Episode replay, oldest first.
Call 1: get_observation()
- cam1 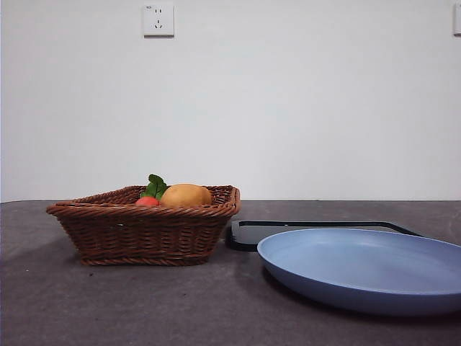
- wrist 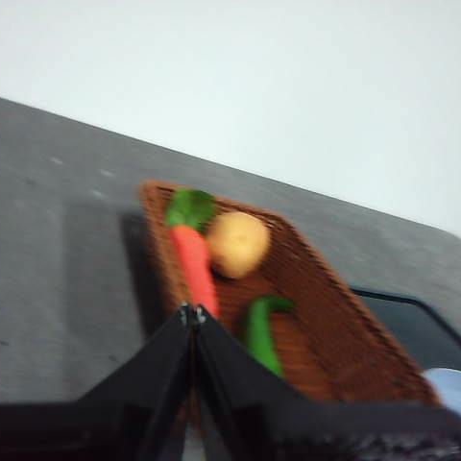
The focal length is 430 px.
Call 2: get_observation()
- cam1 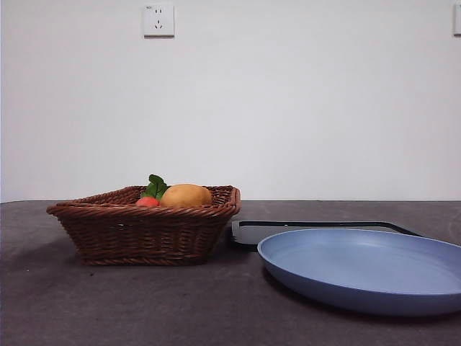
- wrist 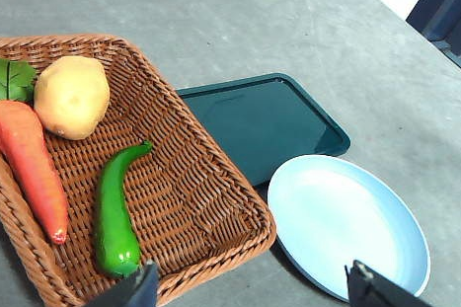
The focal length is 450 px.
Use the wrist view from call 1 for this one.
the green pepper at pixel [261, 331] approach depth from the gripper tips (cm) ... 16.8
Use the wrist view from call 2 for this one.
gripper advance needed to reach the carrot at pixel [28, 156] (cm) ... 23.2
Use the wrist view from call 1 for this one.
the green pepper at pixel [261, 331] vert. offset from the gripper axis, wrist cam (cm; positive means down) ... +11.5
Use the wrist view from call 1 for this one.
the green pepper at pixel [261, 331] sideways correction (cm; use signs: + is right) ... +5.2
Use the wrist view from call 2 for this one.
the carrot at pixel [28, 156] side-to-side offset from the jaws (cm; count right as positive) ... -18.1
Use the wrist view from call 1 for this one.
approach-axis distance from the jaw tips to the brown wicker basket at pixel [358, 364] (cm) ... 18.3
